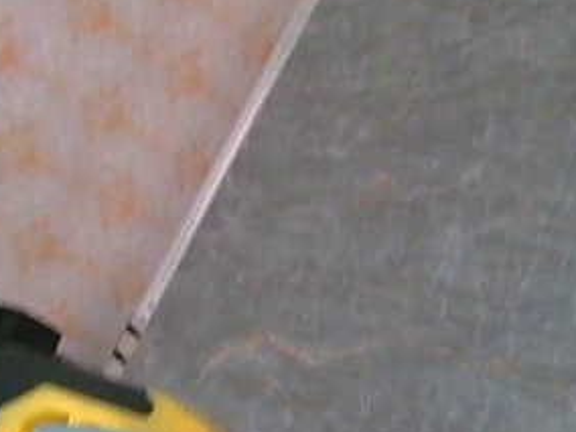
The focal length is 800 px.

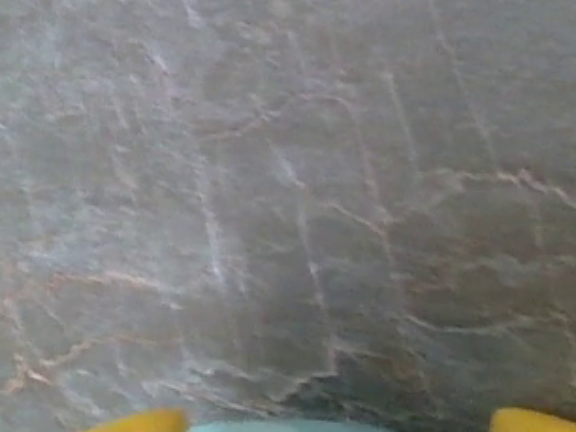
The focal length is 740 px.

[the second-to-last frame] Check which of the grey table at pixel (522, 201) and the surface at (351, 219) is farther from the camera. the surface at (351, 219)
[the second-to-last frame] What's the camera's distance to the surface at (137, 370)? about 73 centimeters
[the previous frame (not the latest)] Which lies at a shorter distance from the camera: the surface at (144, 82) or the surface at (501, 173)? the surface at (501, 173)
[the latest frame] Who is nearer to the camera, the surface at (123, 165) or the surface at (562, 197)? the surface at (562, 197)
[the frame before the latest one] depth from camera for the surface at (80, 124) about 74 centimeters
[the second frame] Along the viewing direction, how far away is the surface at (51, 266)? about 16 centimeters
